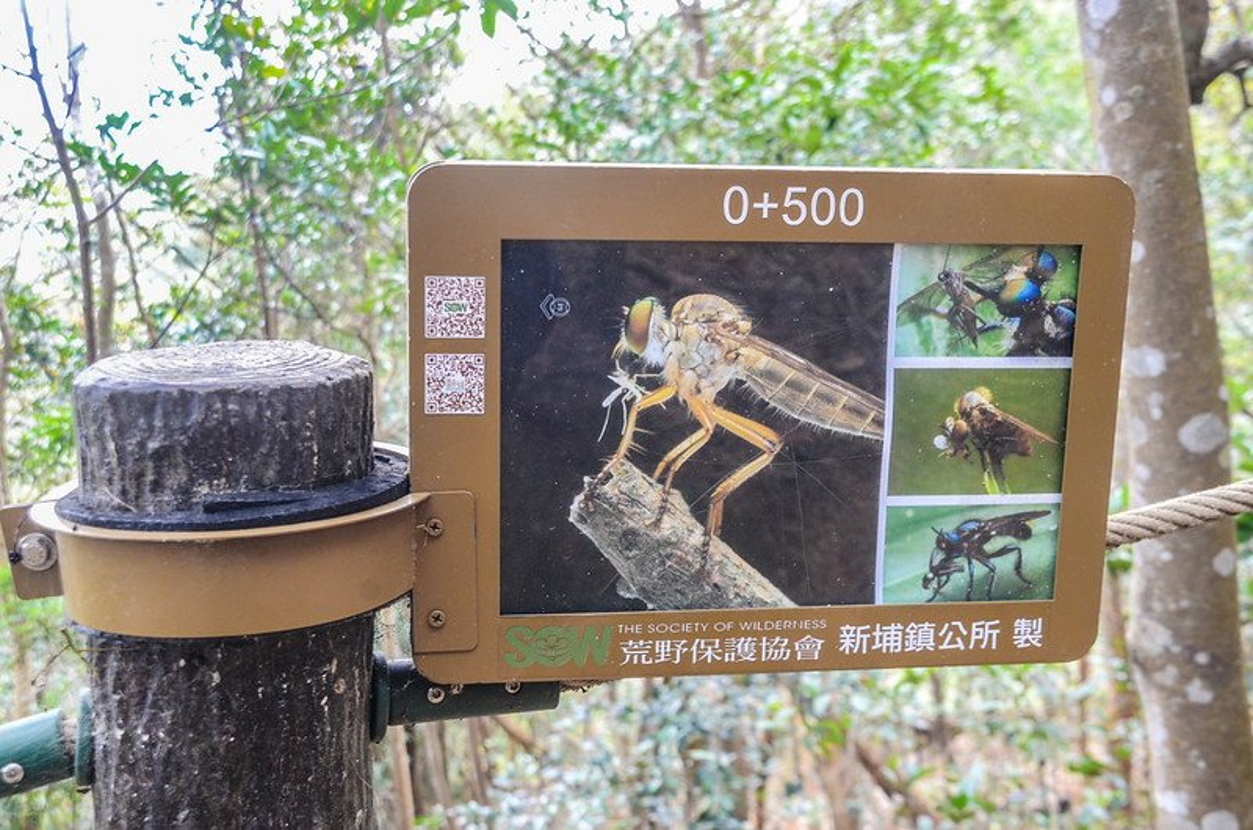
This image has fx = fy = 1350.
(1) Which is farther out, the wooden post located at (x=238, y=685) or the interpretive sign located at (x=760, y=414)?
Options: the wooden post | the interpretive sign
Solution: the interpretive sign
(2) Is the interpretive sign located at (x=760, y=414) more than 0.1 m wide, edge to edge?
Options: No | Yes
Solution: Yes
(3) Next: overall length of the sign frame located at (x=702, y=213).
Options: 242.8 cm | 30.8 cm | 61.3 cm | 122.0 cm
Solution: 30.8 cm
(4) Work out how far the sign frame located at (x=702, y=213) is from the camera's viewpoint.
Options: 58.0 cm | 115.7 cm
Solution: 58.0 cm
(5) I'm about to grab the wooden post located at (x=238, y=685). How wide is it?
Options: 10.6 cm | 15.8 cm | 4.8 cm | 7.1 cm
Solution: 10.6 cm
